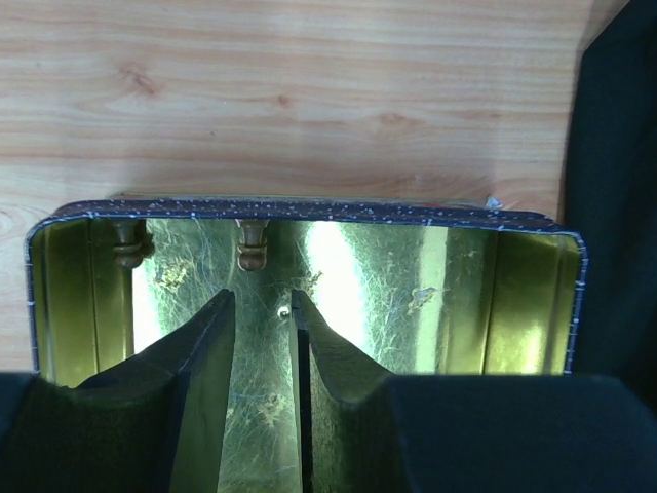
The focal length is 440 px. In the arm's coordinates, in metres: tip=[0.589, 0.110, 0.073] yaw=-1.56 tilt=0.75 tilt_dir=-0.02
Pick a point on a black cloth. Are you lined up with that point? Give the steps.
Black cloth: at (641, 175)
Where the gripper would land, going straight down: (263, 280)
Error right in the picture ~ 0.143 m
Error up in the picture ~ 0.043 m
Picture right, in the arm's axes = (cos(yaw), sin(yaw)) = (cos(-1.56), sin(-1.56)) = (0.011, -1.000)
Picture up, in the arm's axes = (-sin(yaw), cos(yaw)) = (1.000, 0.011)
Move = error right * picture right + error up * picture up = 0.143 * (0.011, -1.000) + 0.043 * (1.000, 0.011) = (0.045, -0.143) m
Target = tip + move = (0.589, 0.110) + (0.045, -0.143) = (0.634, -0.033) m
Distance to move = sqrt(0.045**2 + (-0.143)**2) = 0.150 m
Lined up (within 0.02 m)? 0.150 >= 0.02, so no
